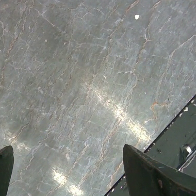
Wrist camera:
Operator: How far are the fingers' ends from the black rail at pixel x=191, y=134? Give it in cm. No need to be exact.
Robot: 26 cm.
